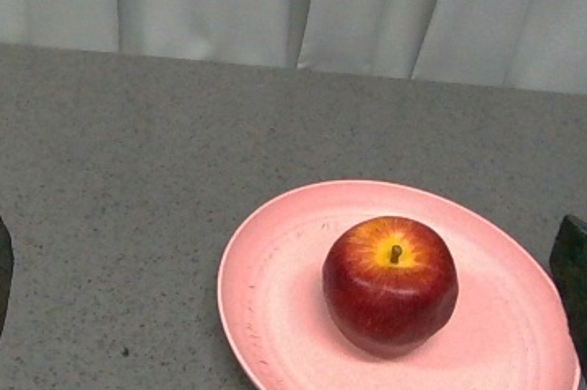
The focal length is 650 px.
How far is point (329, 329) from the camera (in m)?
0.423
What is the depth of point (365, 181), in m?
0.515
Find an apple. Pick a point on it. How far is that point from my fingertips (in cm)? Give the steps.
Where the fingertips would meet: at (280, 236), depth ≈ 10.2 cm
Apple: at (387, 272), depth ≈ 37.7 cm
Forward = object depth - fingertip depth = 37.7 - 10.2 = 27.5 cm
Right of the fingertips ≈ 9.0 cm
Down from the fingertips ≈ 7.1 cm
Total distance = √(forward² + right² + down²) = √(27.5² + 9.0² + 7.1²) = 29.8 cm
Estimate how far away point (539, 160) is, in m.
0.607
